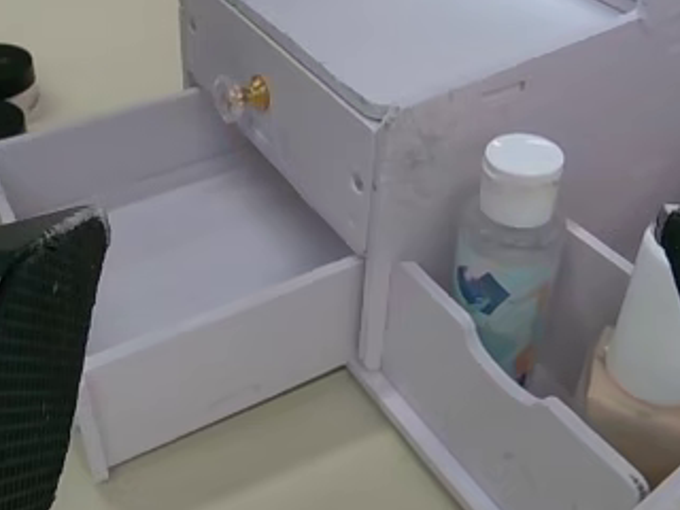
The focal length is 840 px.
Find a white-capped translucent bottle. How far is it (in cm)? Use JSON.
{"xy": [508, 251], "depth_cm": 24.9}
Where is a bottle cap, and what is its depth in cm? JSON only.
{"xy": [521, 162], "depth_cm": 24.2}
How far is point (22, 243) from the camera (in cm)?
7.7
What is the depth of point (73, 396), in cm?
8.9
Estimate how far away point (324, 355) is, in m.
0.30
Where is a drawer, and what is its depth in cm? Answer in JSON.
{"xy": [168, 368], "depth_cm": 26.4}
